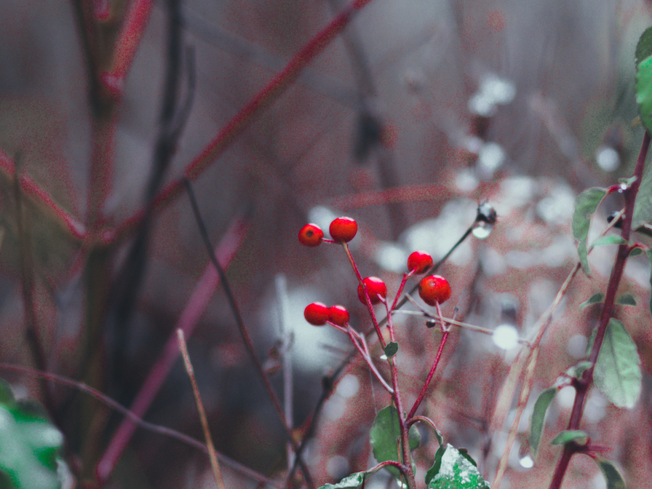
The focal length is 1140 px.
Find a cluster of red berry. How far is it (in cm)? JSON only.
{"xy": [370, 285], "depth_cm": 31.6}
